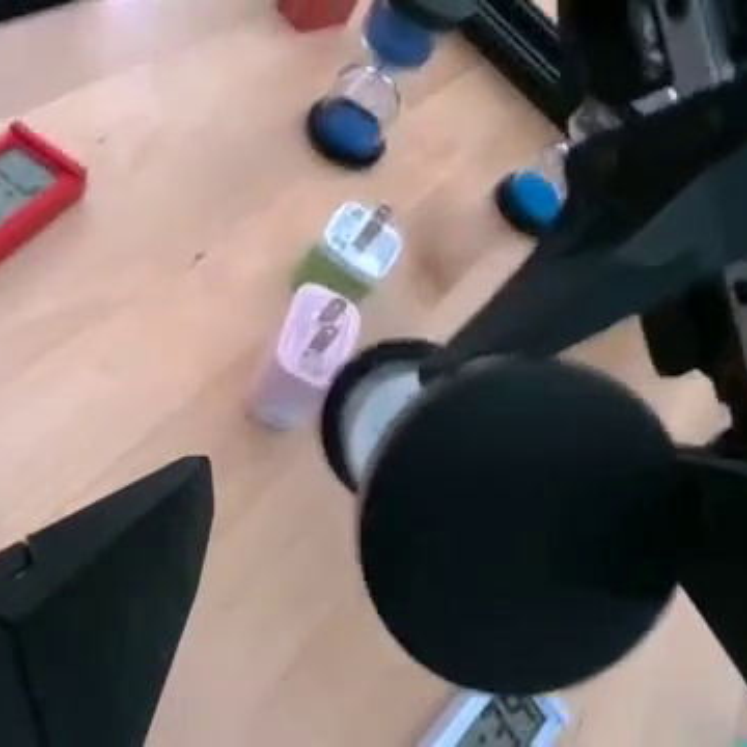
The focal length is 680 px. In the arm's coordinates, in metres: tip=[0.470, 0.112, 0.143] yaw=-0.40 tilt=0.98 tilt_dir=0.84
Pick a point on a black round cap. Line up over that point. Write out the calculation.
Black round cap: pixel (517, 538)
Where the gripper would land: (442, 487)
Offset right in the picture ≈ 0.000 m
Offset up in the picture ≈ -0.013 m
Picture right, in the arm's axes = (cos(yaw), sin(yaw)) = (cos(-0.40), sin(-0.40)) = (0.921, -0.389)
Picture up, in the arm's axes = (-sin(yaw), cos(yaw)) = (0.389, 0.921)
Move = offset right × picture right + offset up × picture up = 0.000 × (0.921, -0.389) + (-0.013) × (0.389, 0.921) = (-0.005, -0.012) m
Target = tip + move = (0.470, 0.112) + (-0.005, -0.012) = (0.465, 0.100) m
Length of the move = √((-0.005)² + (-0.012)²) = 0.013 m
Lined up before the move (within 0.02 m)? 0.013 < 0.02, so yes
